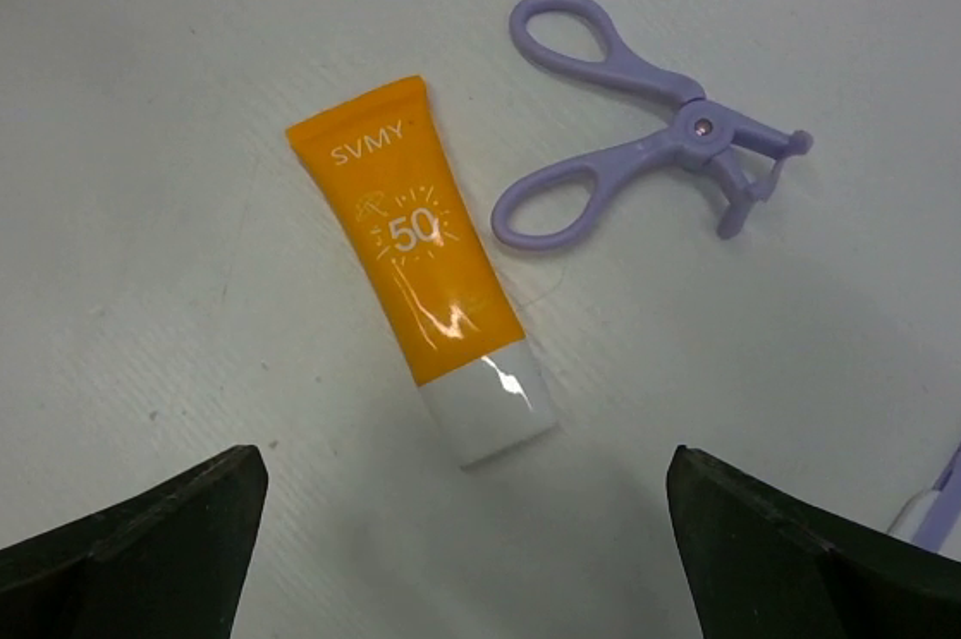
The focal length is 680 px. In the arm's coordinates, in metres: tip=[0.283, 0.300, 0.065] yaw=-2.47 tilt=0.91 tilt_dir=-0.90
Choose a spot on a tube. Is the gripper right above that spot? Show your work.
Tube: pixel (427, 267)
Where the gripper would land: (463, 445)
Gap right in the image ≈ -0.010 m
Gap up in the image ≈ 0.052 m
Image right, in the arm's axes = (cos(yaw), sin(yaw)) = (cos(-2.47), sin(-2.47)) = (-0.783, -0.622)
Image up, in the arm's axes = (-sin(yaw), cos(yaw)) = (0.622, -0.783)
Move = gap right * image right + gap up * image up = -0.010 * (-0.783, -0.622) + 0.052 * (0.622, -0.783) = (0.040, -0.034) m
Goal = tip + move = (0.283, 0.300) + (0.040, -0.034) = (0.323, 0.266) m
Distance to move = sqrt(0.040^2 + (-0.034)^2) = 0.052 m
Lined up (within 0.02 m)? 0.052 >= 0.02, so no
